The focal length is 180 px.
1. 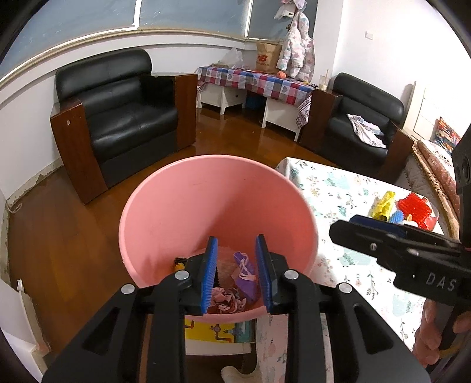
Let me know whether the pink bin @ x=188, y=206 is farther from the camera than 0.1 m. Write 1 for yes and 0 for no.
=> 1
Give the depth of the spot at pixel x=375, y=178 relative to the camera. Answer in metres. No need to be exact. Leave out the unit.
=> 1.15
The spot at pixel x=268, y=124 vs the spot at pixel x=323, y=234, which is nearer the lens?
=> spot at pixel x=323, y=234
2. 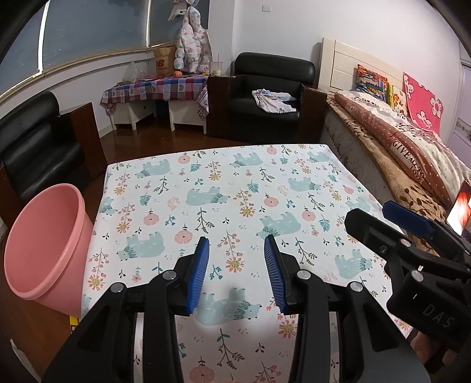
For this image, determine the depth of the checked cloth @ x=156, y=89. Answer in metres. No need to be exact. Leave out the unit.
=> 1.33
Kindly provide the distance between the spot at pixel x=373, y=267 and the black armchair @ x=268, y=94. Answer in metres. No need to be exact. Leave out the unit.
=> 1.44
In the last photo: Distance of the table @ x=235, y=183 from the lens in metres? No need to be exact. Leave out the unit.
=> 0.31
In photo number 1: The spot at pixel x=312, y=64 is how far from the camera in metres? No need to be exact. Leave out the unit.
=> 1.41
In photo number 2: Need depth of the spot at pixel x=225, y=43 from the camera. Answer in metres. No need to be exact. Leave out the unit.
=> 1.41
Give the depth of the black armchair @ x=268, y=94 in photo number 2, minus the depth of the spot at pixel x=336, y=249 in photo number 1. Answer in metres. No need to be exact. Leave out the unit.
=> 1.08
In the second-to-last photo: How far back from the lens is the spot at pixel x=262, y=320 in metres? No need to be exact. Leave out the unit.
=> 0.26
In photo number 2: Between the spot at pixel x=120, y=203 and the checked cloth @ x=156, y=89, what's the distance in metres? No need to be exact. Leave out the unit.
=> 1.55
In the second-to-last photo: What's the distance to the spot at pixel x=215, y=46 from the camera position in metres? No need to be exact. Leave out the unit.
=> 1.62
